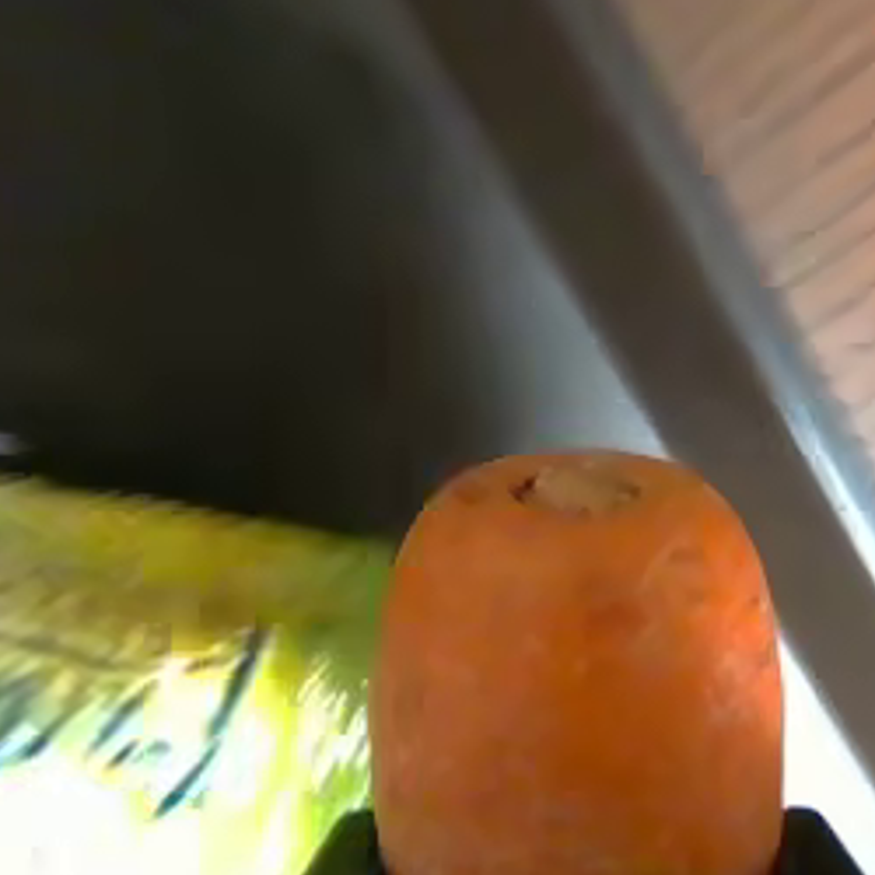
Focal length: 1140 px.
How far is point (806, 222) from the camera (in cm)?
12.0
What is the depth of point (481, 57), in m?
0.105
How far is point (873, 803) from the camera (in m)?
0.142
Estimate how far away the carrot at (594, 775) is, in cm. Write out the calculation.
Actual size ≈ 2.8 cm
Edge pixels: (376, 775), (778, 775)
Apparent size = 778 - 376 = 402 px
Depth = focal length × actual size / apparent size = 1140 × 2.8 / 402 = 7.9 cm
